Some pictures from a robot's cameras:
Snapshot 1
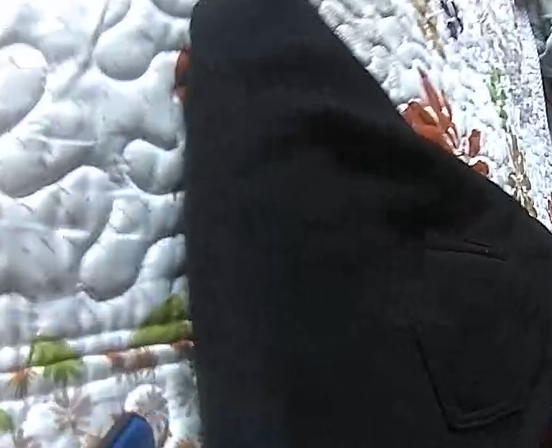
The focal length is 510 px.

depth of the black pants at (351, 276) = 0.178 metres.
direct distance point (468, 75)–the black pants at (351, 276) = 0.350 metres.
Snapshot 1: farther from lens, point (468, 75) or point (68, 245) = Point (468, 75).
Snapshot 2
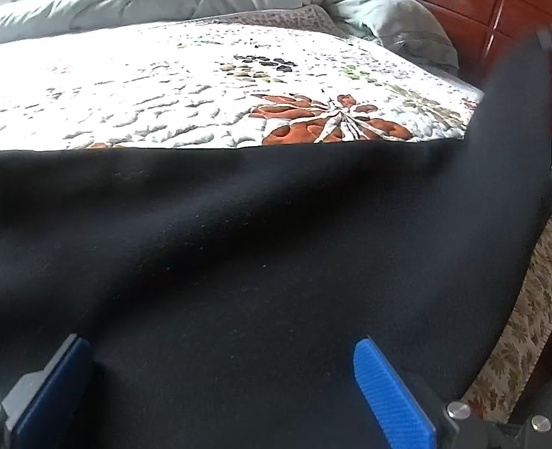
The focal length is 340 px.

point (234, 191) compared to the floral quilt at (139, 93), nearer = Point (234, 191).
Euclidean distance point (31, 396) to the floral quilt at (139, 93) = 0.284 metres.
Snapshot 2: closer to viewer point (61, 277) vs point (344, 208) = Point (61, 277).
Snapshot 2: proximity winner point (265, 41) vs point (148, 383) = Point (148, 383).
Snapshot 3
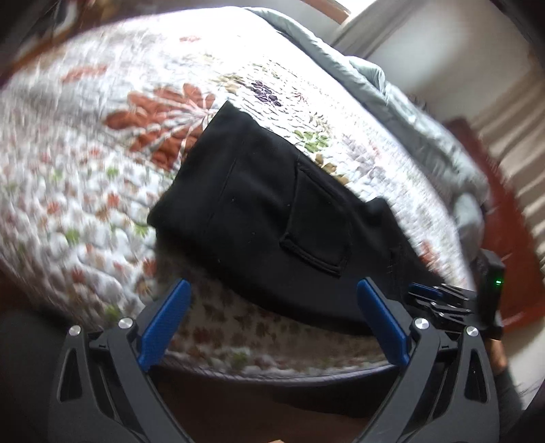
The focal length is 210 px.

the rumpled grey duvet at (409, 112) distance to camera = 0.844 metres.
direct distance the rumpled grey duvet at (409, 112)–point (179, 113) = 1.159 metres.
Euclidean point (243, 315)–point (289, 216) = 0.096 metres.
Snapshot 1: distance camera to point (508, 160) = 0.475 metres.
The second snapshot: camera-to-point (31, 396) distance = 0.060 metres.
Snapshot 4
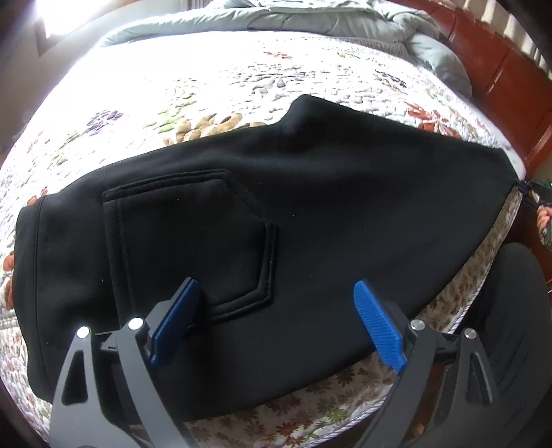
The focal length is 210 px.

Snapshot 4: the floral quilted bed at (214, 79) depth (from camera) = 0.268 metres.
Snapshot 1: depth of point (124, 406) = 0.133 metres.
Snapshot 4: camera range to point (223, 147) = 0.152 metres.
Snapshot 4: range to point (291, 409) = 0.094 metres.
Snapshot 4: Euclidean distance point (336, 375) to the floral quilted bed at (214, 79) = 0.393 metres.
